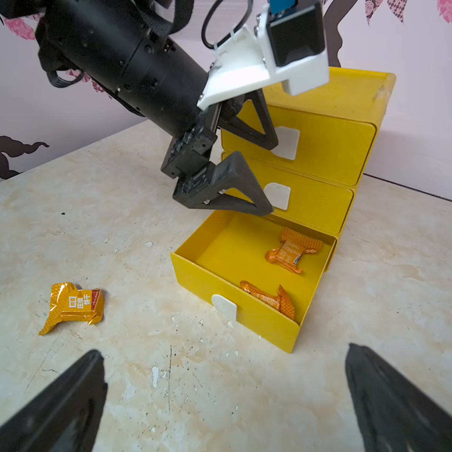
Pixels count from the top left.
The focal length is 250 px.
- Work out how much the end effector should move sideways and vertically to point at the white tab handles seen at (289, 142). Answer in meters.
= right 0.072 and up 0.027
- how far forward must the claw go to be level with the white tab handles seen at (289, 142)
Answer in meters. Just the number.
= 0.249
